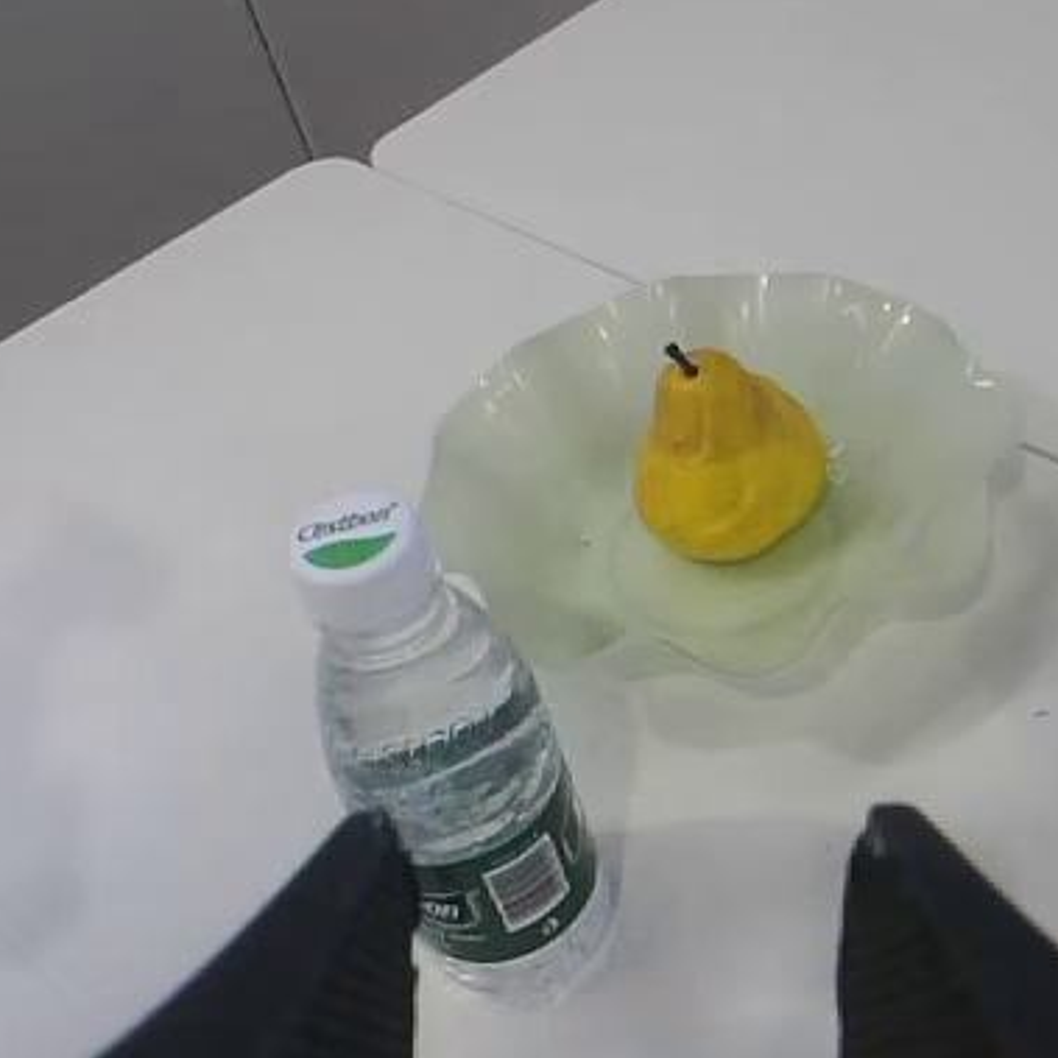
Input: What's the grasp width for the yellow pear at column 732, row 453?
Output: I'd say 7.1 cm.
